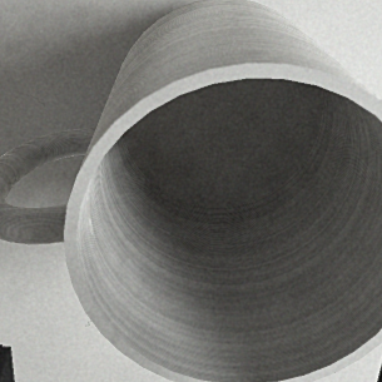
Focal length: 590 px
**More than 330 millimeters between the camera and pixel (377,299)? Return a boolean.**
false

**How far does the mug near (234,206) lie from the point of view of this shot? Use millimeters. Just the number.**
253

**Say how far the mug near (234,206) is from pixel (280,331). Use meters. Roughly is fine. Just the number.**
0.09

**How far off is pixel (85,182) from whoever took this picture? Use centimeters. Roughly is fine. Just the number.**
13

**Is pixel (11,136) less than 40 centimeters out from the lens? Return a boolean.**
true

